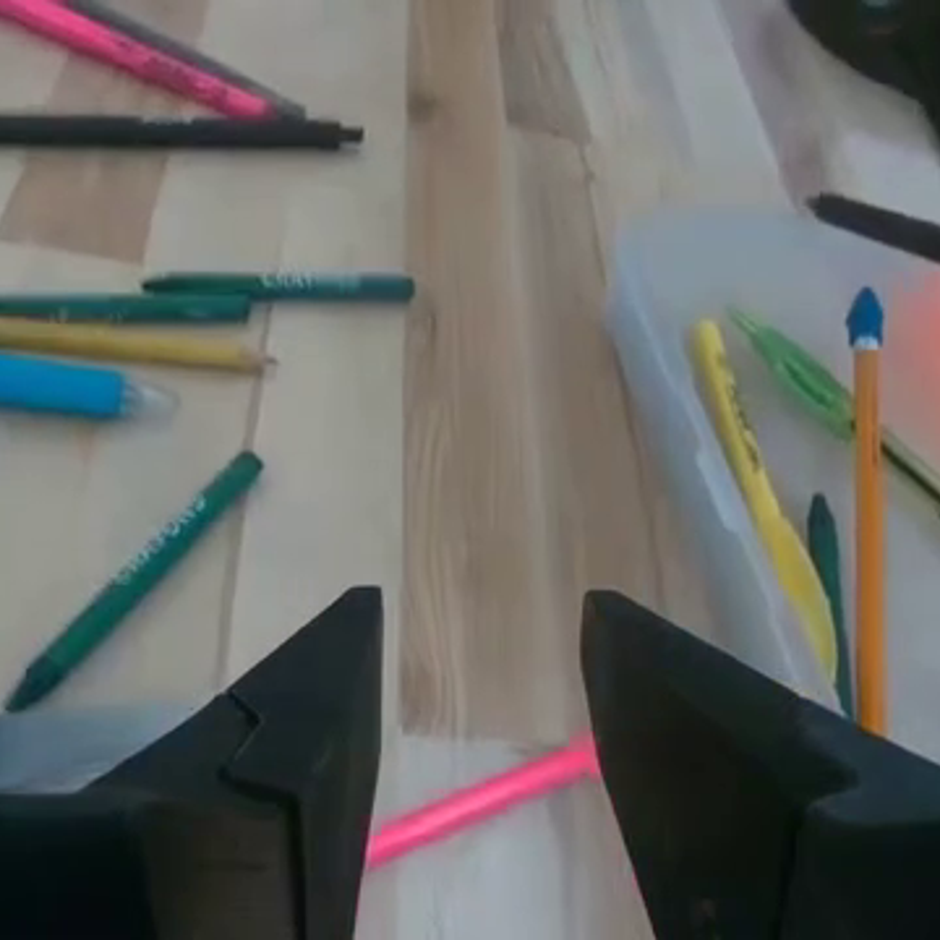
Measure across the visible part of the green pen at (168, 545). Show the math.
Physical size: about 8.8 cm
Opposite edges: (10, 712), (255, 455)
Size in pixels = sqrt((255 - 10)^2 + (712 - 455)^2) = 355 px
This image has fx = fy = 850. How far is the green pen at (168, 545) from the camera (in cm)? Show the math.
Distance = focal length * physical size / size in pixels = 850 * 8.8 / 355 = 21.1 cm
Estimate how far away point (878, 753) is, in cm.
6.5
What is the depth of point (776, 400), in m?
0.30
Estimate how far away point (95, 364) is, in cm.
25.0
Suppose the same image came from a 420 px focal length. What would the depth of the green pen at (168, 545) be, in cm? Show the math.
Distance = focal length * physical size / size in pixels = 420 * 8.8 / 355 = 10.4 cm
